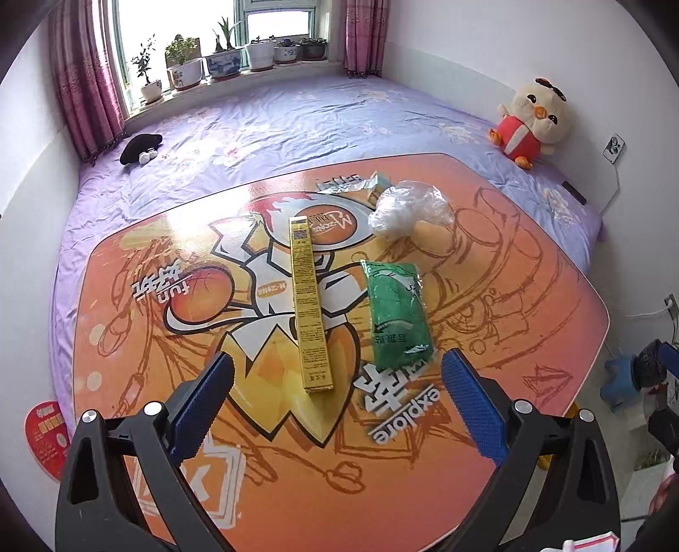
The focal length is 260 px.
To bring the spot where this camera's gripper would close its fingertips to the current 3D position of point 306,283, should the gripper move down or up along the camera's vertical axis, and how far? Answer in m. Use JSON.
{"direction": "up", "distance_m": 0.032}

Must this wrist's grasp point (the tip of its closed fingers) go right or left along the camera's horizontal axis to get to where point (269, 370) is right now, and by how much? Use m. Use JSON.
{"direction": "left", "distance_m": 0.044}

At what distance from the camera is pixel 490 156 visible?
3.085ft

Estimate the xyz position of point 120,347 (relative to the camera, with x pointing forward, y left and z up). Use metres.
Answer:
(0.152, 0.177, -0.056)

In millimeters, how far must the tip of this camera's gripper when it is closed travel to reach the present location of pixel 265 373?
60

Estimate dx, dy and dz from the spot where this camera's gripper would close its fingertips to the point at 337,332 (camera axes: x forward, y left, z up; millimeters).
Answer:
(48, 0, -2)

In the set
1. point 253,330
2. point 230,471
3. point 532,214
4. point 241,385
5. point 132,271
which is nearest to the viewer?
point 230,471

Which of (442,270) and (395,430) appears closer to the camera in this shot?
(395,430)

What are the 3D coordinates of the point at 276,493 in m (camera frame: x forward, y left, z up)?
(0.110, 0.035, -0.123)

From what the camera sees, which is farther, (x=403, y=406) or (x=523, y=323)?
(x=523, y=323)

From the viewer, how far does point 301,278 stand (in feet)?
0.62

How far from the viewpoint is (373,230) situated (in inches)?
8.87

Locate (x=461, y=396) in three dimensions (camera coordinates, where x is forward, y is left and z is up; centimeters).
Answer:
(8.6, -4.8, -4.6)

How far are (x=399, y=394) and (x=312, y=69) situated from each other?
1950mm

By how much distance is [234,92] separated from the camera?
47.44 inches

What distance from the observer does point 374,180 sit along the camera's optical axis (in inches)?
10.51

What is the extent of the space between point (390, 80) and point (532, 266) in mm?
1956

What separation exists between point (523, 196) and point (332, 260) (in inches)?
38.06

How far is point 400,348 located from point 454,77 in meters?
1.75

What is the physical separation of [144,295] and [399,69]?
2041 mm

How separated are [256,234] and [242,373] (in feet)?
0.43

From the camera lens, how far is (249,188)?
11.18 inches

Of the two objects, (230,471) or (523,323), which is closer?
(230,471)

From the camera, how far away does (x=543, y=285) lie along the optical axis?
21.8 centimetres

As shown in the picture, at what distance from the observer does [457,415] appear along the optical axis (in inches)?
5.65

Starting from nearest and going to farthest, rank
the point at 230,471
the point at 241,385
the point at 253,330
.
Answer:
the point at 230,471
the point at 241,385
the point at 253,330

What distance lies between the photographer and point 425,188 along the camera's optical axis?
0.23 m
